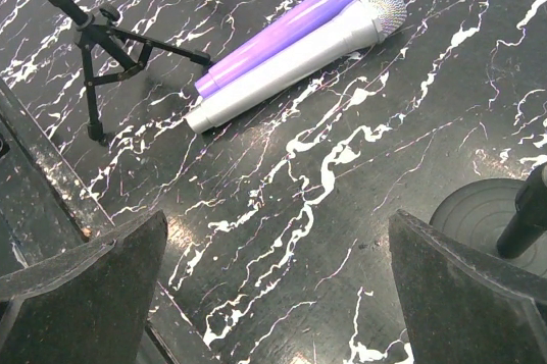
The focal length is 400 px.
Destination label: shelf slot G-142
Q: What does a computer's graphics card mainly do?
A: It processes and produces the images shown on the screen.
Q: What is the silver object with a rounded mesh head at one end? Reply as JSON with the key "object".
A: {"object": "microphone"}
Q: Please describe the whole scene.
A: A dark surface with white marble-like veins fills most of the view, with two long objects, one silver and one purple, lying side by side near the top. A small black tripod-like stand is at the upper left, and a black stand with a round base is at the right edge. Two dark gripper fingers reach in from the bottom corners.
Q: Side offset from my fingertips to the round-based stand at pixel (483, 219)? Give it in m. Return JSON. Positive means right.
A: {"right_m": 0.149}
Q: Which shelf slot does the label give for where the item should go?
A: Slot G-142
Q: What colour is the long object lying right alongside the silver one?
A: It is purple.
